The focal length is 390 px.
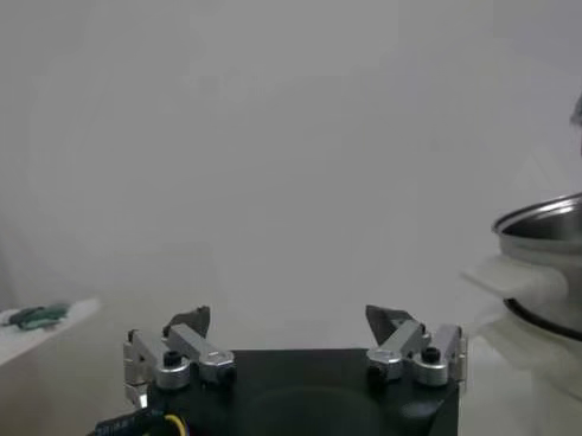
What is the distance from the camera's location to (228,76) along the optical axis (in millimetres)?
659

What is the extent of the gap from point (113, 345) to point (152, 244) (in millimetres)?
211

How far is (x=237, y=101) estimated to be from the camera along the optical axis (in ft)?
2.17

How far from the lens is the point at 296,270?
67.9 cm

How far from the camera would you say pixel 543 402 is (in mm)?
362

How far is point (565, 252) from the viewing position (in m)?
0.29

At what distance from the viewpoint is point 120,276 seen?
27.50 inches

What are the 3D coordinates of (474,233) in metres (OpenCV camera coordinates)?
(0.300, 0.027, 0.661)

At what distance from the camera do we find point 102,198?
688 mm

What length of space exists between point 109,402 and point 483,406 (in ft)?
2.10

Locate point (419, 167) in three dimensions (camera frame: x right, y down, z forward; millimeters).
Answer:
(208, -82, 655)

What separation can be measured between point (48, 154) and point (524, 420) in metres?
0.82

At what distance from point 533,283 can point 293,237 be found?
411mm

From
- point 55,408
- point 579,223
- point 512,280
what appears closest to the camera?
point 512,280

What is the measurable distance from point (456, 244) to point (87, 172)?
65.7 cm

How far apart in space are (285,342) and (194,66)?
50.4 cm

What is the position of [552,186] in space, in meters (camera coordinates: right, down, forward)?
(0.416, -0.050, 0.648)

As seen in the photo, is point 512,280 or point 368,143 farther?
point 368,143

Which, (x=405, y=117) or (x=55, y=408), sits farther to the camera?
(x=55, y=408)

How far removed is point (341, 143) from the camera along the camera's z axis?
0.66 meters

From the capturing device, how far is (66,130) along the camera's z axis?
2.241ft

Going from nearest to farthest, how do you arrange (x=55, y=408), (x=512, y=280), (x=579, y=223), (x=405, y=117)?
(x=512, y=280) < (x=579, y=223) < (x=405, y=117) < (x=55, y=408)
